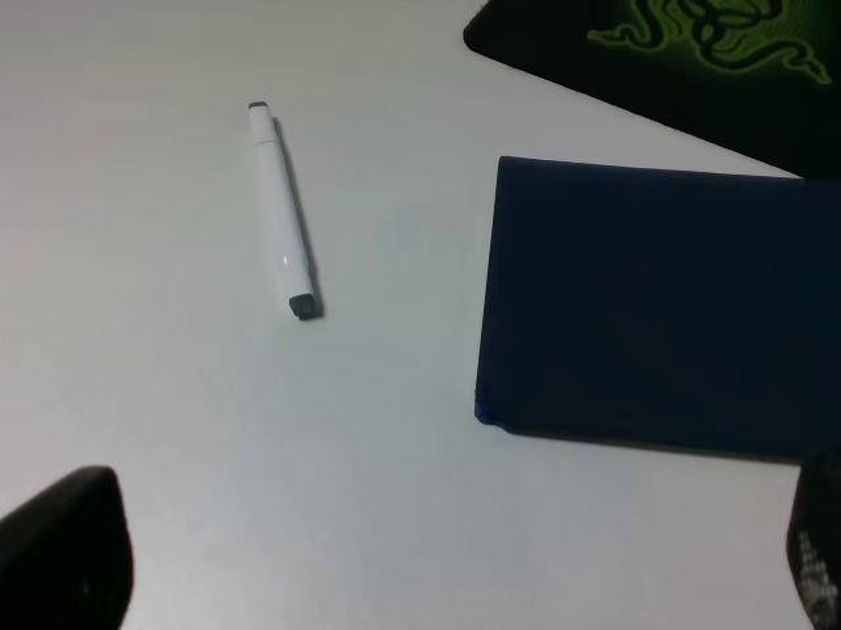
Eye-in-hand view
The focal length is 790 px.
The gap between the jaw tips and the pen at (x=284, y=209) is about 32.8 cm.
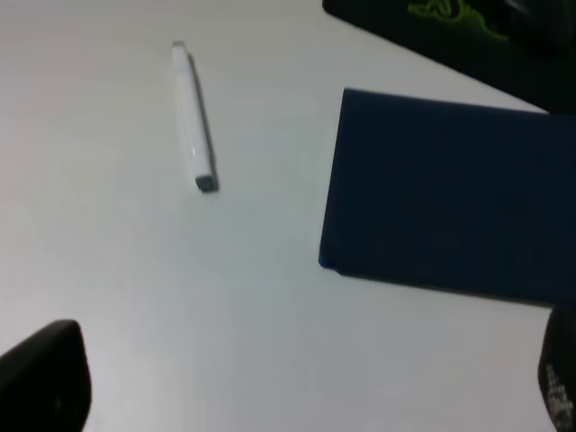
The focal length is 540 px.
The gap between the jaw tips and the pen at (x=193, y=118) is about 33.1 cm.
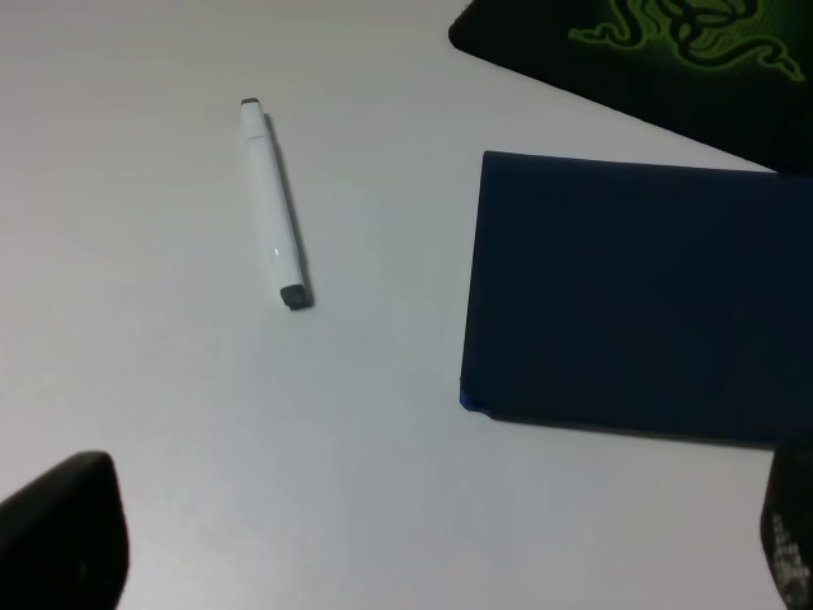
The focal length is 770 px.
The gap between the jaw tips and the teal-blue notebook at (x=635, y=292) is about 29.9 cm.
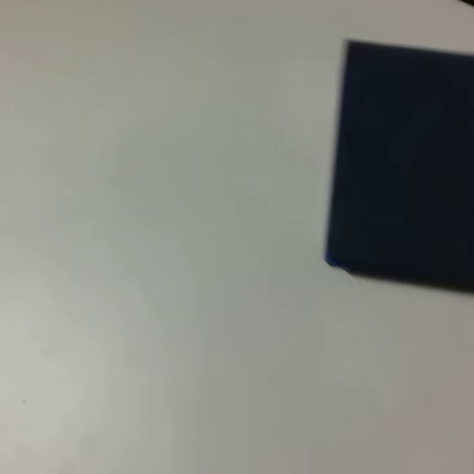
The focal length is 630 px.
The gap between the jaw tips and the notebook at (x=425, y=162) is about 31.3 cm.
